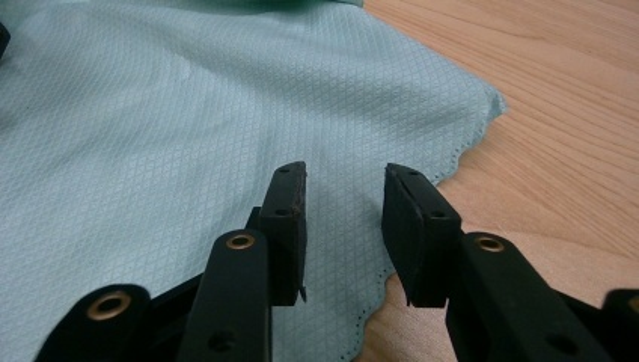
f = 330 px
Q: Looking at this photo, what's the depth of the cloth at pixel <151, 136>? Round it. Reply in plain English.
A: The distance between the lens and the cloth at pixel <151, 136> is 12 cm.
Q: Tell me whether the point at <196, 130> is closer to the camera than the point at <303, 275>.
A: no
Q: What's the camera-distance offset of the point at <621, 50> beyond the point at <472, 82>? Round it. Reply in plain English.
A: Along the optical axis, the point at <621, 50> is offset behind the point at <472, 82> by 4 cm.
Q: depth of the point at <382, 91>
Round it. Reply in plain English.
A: The range from the camera to the point at <382, 91> is 12 cm.
